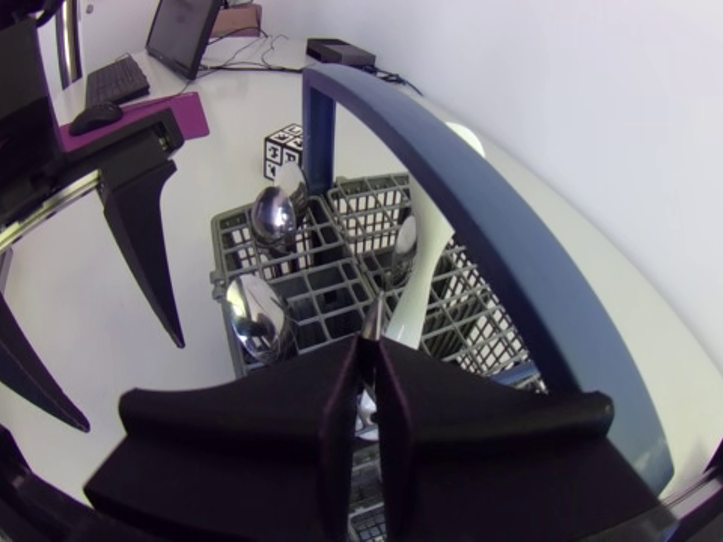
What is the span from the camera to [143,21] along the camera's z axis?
1.107 m

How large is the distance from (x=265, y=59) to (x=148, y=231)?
0.977 m

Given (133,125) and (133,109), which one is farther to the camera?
(133,109)

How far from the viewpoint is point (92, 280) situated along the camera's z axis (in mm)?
280

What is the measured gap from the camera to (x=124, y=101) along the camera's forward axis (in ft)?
1.827

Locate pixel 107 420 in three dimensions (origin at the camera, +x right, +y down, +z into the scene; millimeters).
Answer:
(-204, 123, 200)

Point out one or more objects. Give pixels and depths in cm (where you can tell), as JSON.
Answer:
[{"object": "small black-and-white marker cube", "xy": [283, 148], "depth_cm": 39.2}, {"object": "white spoon", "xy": [419, 259]}]

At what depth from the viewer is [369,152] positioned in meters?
0.529

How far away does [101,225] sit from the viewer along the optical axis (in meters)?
0.332

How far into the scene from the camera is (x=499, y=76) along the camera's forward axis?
59.2cm

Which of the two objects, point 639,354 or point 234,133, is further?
point 234,133

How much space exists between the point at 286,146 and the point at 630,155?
0.547m

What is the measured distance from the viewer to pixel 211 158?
1.484 ft

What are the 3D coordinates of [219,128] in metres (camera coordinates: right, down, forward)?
(-0.248, -0.243, 0.520)

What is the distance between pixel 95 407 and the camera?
0.203 m

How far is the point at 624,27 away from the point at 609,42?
45mm

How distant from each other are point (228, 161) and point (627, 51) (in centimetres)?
67.2

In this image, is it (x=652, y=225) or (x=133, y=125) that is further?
(x=652, y=225)
